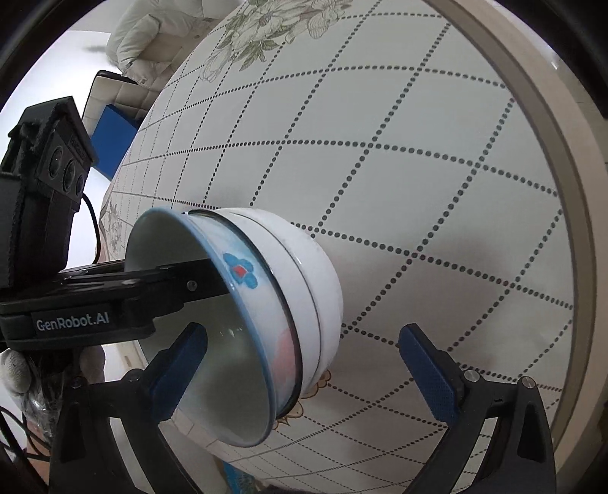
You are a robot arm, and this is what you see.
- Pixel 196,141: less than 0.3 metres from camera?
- yep
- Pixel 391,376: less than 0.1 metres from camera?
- nope
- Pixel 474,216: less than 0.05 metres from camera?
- nope
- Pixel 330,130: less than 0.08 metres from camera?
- nope
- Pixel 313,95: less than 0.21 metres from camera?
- yep
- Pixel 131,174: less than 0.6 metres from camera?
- yep
